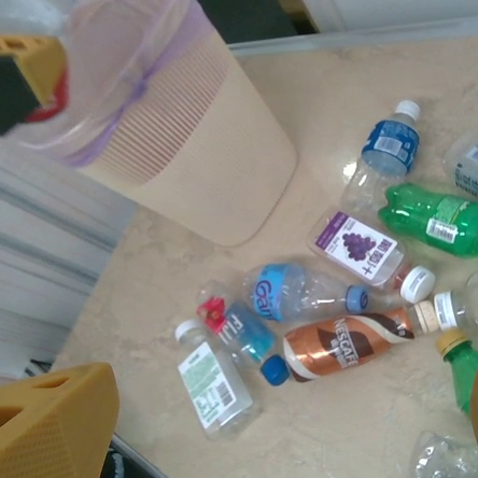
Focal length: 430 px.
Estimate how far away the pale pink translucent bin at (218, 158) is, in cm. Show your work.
Actual size: about 21.7 cm
Edge pixels: (127, 197), (214, 29)
Apparent size = sqrt((214 - 127)^2 + (197 - 29)^2) = 189 px
Depth = focal length * actual size / apparent size = 430 * 21.7 / 189 = 49.4 cm
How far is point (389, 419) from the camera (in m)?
0.44
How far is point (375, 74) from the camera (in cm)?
66.1
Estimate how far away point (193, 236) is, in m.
0.70
